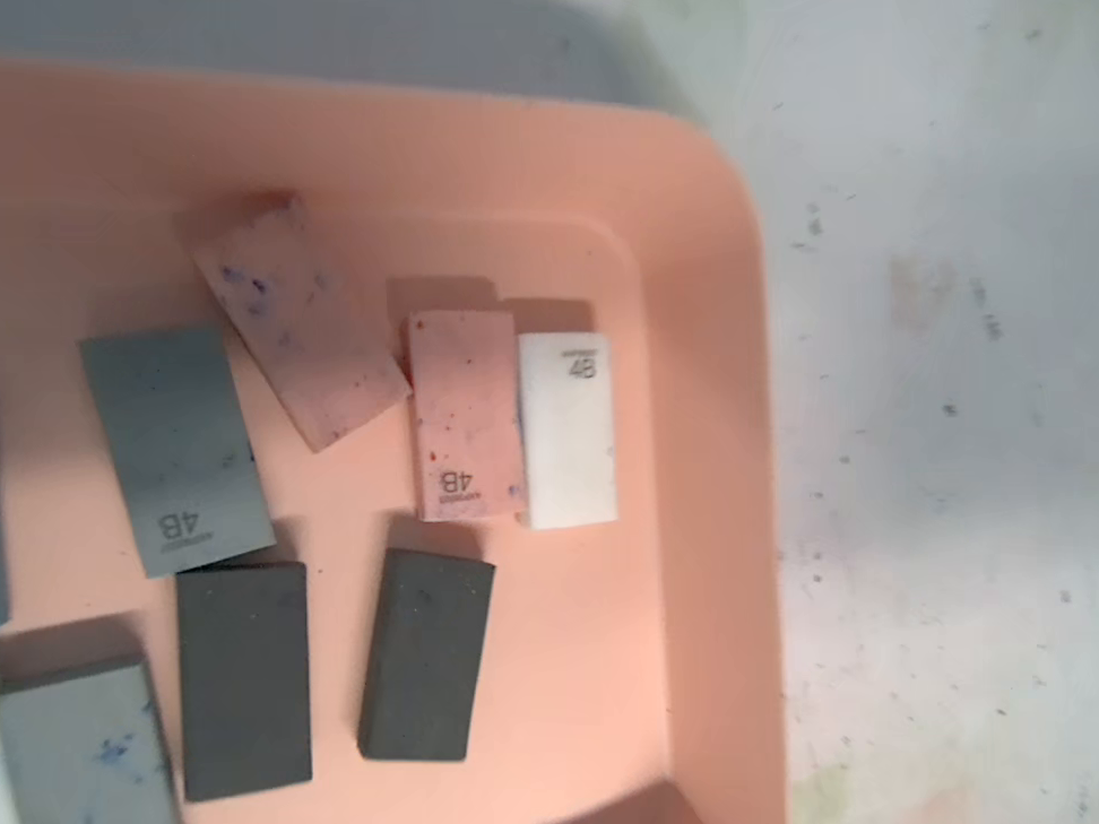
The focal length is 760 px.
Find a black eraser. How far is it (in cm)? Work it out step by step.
Pixel: (244, 607)
Edges: (239, 565), (249, 791)
Apparent size = √((249 - 239)² + (791 - 565)²) = 226 px
Real size ≈ 4.5 cm
Depth = focal length × real size / apparent size = 760 × 4.5 / 226 = 15.1 cm
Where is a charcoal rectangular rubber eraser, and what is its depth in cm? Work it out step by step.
Pixel: (433, 598)
Edges: (409, 760), (441, 555)
Apparent size = √((441 - 409)² + (760 - 555)²) = 207 px
Real size ≈ 4.5 cm
Depth = focal length × real size / apparent size = 760 × 4.5 / 207 = 16.5 cm
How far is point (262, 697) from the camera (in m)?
0.16
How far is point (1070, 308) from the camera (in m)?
0.27
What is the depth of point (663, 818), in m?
0.22
